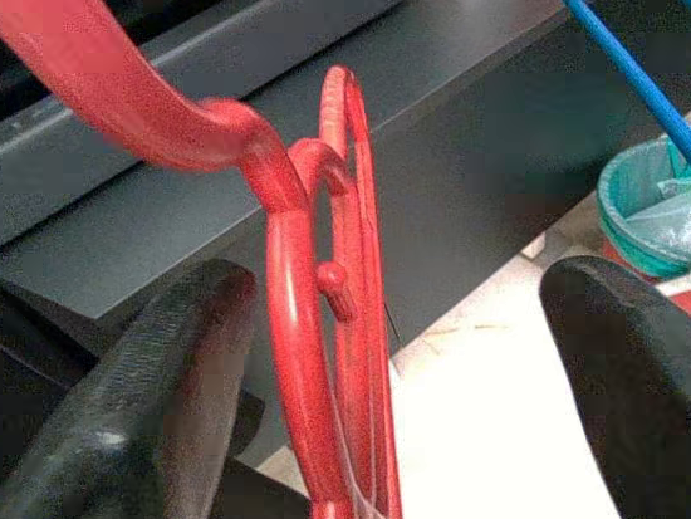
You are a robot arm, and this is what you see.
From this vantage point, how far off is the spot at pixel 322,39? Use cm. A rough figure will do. 57cm.
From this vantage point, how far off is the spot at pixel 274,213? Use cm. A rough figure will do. 8cm.
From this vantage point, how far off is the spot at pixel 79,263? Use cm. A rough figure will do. 46cm.
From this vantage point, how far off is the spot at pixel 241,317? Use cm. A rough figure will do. 10cm.
